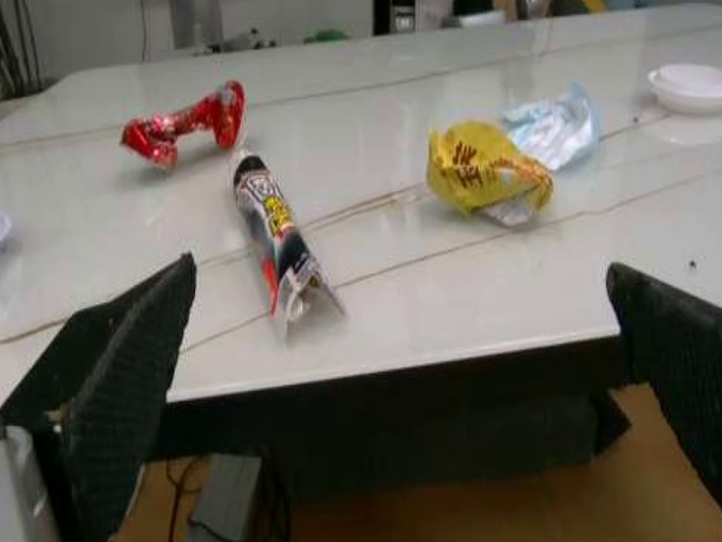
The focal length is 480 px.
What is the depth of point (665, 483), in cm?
111.9
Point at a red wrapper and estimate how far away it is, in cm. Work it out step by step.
Position in the image: (217, 113)
Opposite edges: (139, 152), (244, 108)
Size in the image = √((244 - 139)² + (152 - 108)²) = 114 px
True size ≈ 11.0 cm
Depth = focal length × true size / size in the image = 480 × 11.0 / 114 = 46.3 cm
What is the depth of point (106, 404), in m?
0.078
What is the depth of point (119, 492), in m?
0.083
